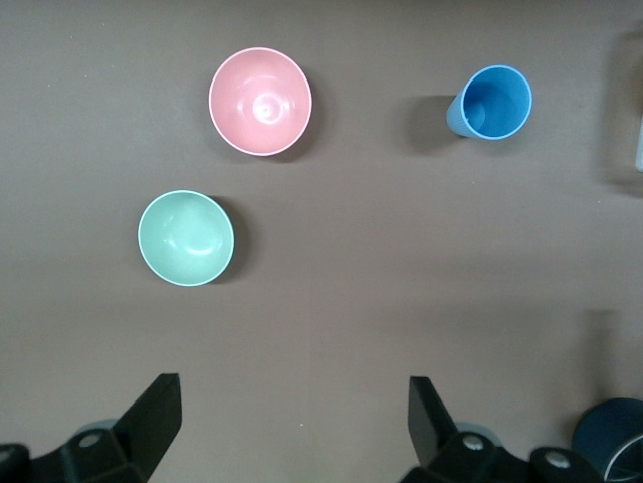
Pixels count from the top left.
Looking at this photo, what's the depth of the spot at pixel [300, 331]?
around 615 mm
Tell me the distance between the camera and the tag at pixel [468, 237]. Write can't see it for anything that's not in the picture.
can't see it
What depth does the camera see the spot at pixel [50, 378] at?
around 640 mm
Give the pixel coordinates of the green bowl. Write can't see it for anything that's not in the picture.
[185, 236]
